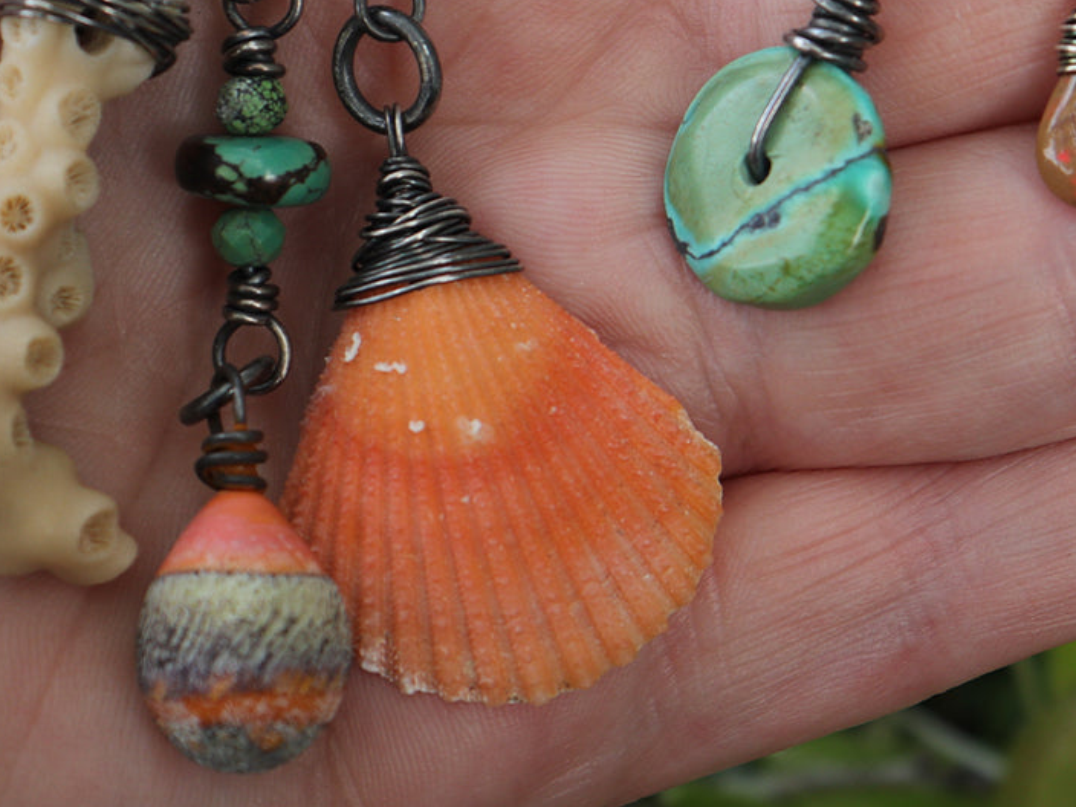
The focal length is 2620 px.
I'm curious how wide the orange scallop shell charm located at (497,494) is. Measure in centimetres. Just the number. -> 3.4
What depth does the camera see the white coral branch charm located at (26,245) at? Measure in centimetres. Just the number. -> 18.7
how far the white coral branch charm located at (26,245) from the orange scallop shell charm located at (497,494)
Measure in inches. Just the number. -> 1.6
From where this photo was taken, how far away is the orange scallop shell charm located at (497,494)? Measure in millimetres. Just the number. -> 202
